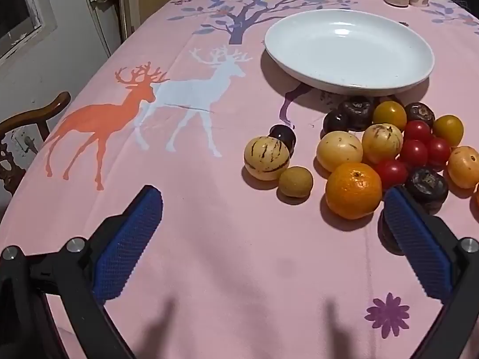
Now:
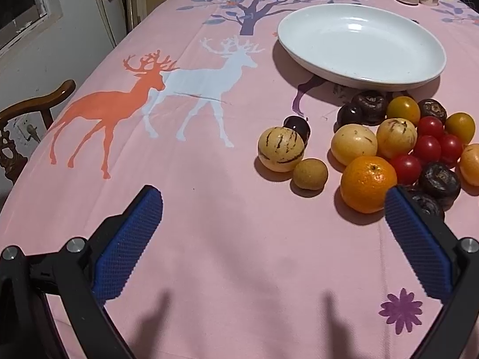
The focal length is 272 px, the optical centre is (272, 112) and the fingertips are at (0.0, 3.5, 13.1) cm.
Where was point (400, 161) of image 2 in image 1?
[385, 167]
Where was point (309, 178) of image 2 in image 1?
[295, 186]
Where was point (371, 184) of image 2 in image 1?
[354, 190]
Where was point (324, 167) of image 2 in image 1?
[309, 175]
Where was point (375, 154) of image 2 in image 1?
[360, 160]
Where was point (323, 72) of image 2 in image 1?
[309, 80]
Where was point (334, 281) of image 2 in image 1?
[323, 286]
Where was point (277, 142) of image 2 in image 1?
[261, 151]
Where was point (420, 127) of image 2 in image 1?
[406, 131]
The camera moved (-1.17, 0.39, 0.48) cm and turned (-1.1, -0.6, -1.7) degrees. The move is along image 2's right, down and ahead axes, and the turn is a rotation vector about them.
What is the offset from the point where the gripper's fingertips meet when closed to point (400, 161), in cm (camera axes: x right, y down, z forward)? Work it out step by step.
In image 1: (385, 167)
Lens distortion: too large to triangulate
Depth ≈ 21.5 cm
Right of the camera ≈ 11.1 cm
Down from the camera ≈ 4.2 cm
Offset = (right, down, depth) - fingertips = (11.1, 4.2, 21.5) - (0.0, 3.5, 13.1) = (11.1, 0.7, 8.4) cm
Between the fingers? no
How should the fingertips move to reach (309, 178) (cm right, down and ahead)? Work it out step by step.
In image 1: (295, 186)
Lens distortion: too large to triangulate
Depth ≈ 21.7 cm
Right of the camera ≈ 3.1 cm
Down from the camera ≈ 5.4 cm
Offset = (right, down, depth) - fingertips = (3.1, 5.4, 21.7) - (0.0, 3.5, 13.1) = (3.1, 1.9, 8.6) cm
Between the fingers? no
